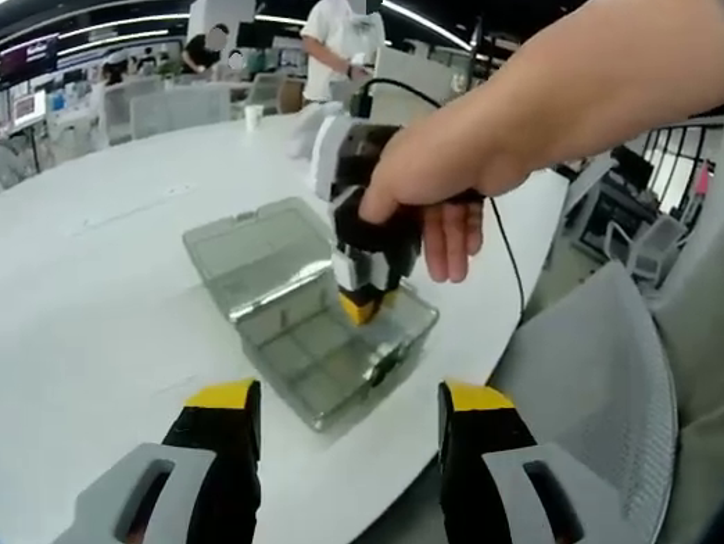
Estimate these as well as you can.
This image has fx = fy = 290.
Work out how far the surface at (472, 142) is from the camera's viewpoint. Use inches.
around 4.8 in
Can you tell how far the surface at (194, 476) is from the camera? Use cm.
around 4.9 cm
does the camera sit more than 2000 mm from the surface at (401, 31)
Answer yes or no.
yes
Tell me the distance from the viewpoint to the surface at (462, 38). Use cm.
around 350.5 cm
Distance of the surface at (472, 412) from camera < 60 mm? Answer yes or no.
no
